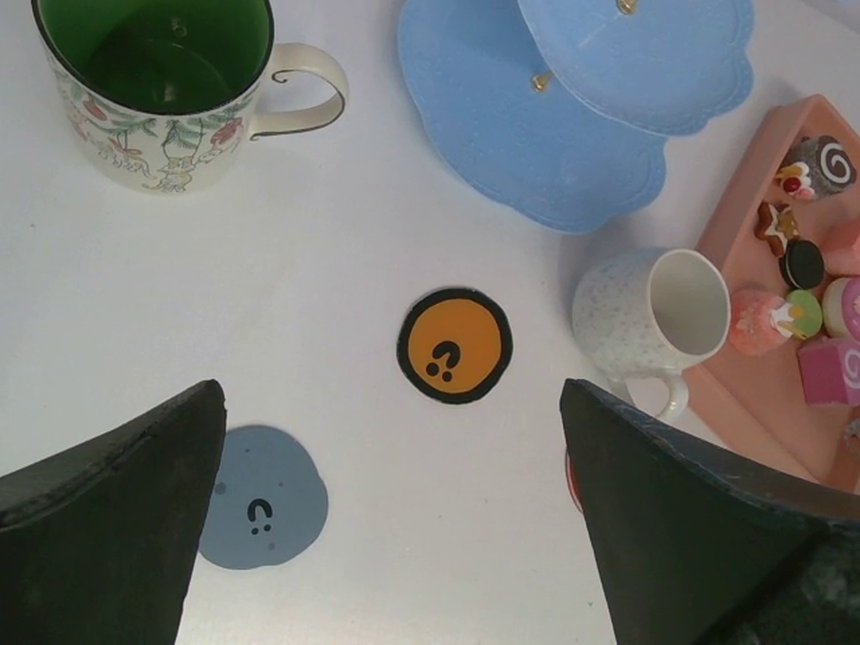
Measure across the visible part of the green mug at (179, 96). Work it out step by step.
Real span ≈ 14.7 cm
Opposite edges: (62, 96), (346, 96)
Span in pixels = 346 − 62 = 284 px
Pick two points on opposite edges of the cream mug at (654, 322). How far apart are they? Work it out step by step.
Real span ≈ 10.0 cm
Opposite edges: (582, 280), (711, 355)
Span in pixels = √((711 − 582)² + (355 − 280)²) = 149 px
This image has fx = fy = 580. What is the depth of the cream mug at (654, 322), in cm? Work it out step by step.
Distance = focal length × real span / span in pixels = 580 × 10.0 / 149 = 38.9 cm
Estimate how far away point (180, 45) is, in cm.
34.3
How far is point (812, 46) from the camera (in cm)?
62.8
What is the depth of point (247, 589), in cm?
34.0
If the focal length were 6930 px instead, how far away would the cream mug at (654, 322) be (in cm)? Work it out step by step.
Distance = focal length × real span / span in pixels = 6930 × 10.0 / 149 = 465.1 cm
